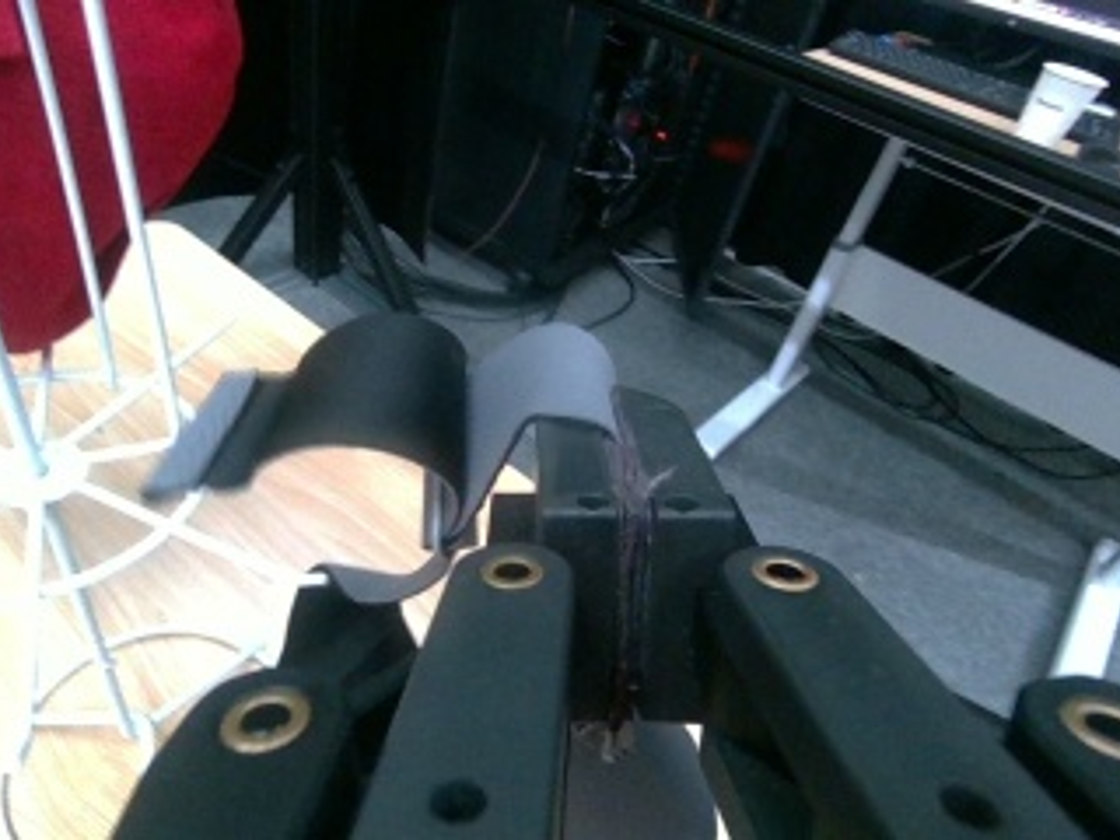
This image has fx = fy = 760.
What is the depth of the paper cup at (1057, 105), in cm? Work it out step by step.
Real size ≈ 6.8 cm
Edge pixels: (1029, 91), (1079, 116)
Size in pixels = √((1079 - 1029)² + (116 - 91)²) = 56 px
Distance = focal length × real size / size in pixels = 760 × 6.8 / 56 = 92.3 cm
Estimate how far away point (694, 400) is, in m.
1.695
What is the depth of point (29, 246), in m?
0.242
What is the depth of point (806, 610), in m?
0.066
